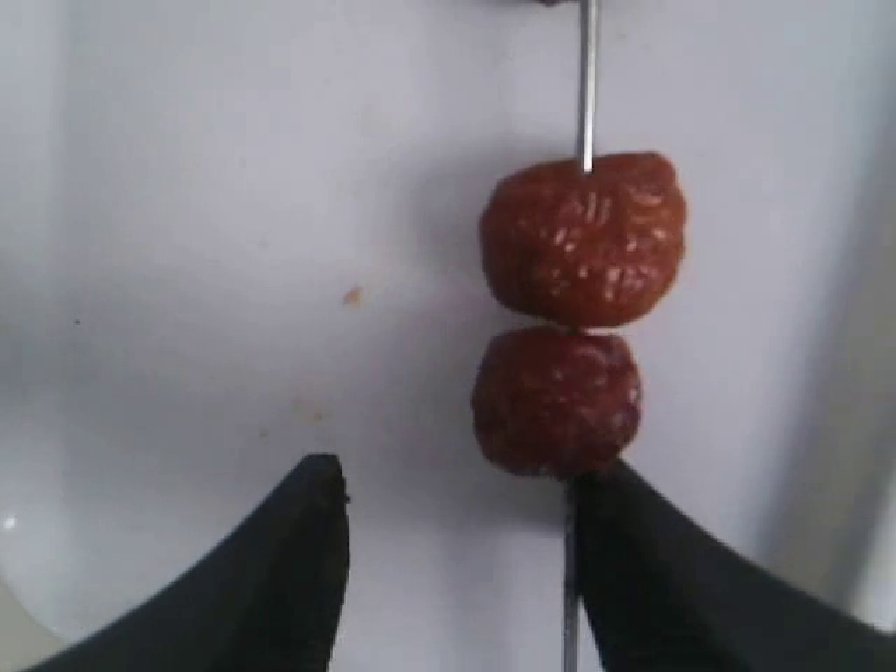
In which lateral direction, left or right, does the skewer at (x=590, y=20) sit relative to the gripper?
[A] right
[B] left
[A] right
Camera-to-skewer at (x=590, y=20) range?
[A] 4 centimetres
[B] 11 centimetres
[C] 7 centimetres
[D] 17 centimetres
[B] 11 centimetres
